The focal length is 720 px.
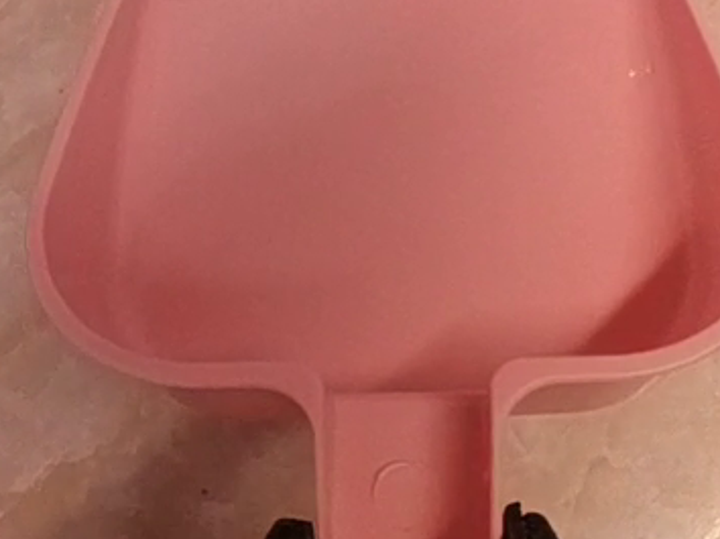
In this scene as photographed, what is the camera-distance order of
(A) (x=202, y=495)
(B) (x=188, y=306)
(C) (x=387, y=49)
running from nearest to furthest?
(B) (x=188, y=306) < (C) (x=387, y=49) < (A) (x=202, y=495)

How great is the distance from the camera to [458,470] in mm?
91

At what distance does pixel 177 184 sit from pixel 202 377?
69 mm

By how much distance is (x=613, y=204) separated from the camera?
146 millimetres

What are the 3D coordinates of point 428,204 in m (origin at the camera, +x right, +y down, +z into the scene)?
(0.014, -0.014, 0.149)

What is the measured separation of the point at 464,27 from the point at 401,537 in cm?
12.3

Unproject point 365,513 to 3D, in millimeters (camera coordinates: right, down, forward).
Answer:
(0, 32, 90)

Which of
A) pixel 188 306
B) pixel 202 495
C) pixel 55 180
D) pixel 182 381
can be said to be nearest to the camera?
pixel 182 381

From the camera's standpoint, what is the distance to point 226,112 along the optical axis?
0.529ft

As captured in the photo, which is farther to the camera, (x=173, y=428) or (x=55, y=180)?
(x=173, y=428)

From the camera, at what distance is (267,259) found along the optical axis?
147 mm

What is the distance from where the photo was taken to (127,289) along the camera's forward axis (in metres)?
0.146

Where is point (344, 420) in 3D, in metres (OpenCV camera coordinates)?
(-0.002, 0.020, 0.094)

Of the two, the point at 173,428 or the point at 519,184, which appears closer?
the point at 519,184

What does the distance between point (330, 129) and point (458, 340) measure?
55mm

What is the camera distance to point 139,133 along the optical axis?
6.31 inches

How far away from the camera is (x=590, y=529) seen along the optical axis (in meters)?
0.189

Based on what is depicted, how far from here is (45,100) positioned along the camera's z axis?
257 mm

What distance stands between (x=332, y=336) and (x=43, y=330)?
0.129 m

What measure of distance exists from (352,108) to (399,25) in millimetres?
27

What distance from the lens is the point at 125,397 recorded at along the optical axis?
21.3 cm
